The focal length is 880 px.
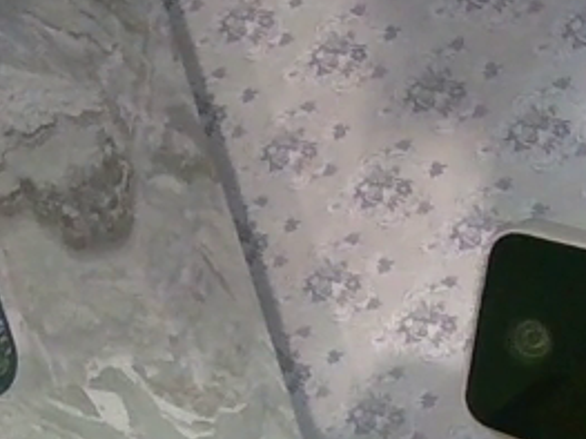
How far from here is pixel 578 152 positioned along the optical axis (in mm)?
630

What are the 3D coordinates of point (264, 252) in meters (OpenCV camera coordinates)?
(-0.023, 0.028, 0.706)

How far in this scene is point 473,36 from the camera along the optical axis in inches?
26.17

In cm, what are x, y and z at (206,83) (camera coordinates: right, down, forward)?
(-7.1, -10.9, 73.5)

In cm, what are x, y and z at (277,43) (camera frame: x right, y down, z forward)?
(-1.2, -13.7, 71.7)

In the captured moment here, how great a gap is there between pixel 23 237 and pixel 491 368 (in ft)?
1.05

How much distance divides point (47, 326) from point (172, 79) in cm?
29.1

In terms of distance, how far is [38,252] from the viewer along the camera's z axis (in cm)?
43.3

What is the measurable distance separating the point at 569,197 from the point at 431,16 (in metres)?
0.17

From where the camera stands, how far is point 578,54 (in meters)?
0.64

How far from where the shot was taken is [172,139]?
2.051 feet

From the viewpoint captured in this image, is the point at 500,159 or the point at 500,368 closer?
the point at 500,368

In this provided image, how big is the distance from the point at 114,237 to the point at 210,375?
0.370 ft

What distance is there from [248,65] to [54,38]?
0.22 metres

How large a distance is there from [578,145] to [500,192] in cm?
6.3

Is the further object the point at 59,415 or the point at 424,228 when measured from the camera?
the point at 424,228

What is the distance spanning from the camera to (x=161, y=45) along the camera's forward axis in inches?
26.14

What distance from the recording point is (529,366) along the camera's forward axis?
0.481ft

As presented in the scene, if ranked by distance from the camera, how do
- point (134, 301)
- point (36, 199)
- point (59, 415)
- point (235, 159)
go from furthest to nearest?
point (235, 159)
point (134, 301)
point (36, 199)
point (59, 415)

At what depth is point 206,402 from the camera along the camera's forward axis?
1.760ft

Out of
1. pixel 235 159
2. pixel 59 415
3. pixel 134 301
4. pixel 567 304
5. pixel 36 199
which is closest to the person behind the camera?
pixel 567 304

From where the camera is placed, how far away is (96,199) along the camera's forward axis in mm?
504

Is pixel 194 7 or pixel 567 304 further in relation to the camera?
pixel 194 7
